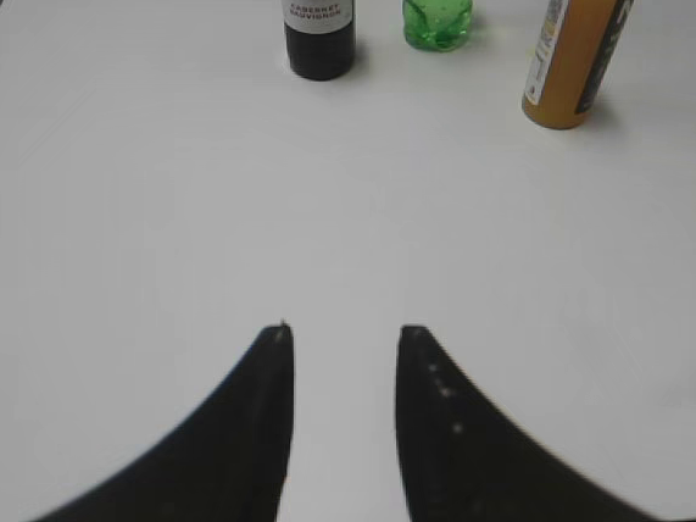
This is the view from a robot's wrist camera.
| range to the wine bottle from gripper tips | 42.3 centimetres |
